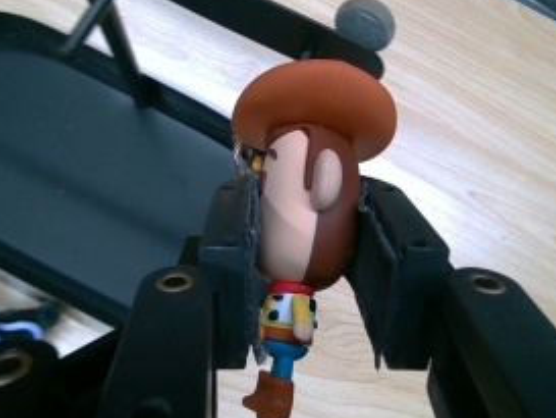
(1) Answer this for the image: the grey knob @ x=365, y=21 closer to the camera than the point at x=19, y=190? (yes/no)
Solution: no
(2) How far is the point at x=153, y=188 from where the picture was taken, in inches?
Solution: approximately 12.3 in
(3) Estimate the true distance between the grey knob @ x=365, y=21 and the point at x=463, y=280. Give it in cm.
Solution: approximately 32.6 cm
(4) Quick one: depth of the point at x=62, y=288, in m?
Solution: approximately 0.297 m
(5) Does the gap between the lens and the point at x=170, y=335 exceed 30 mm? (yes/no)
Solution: yes
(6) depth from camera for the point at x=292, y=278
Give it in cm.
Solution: approximately 9.4 cm
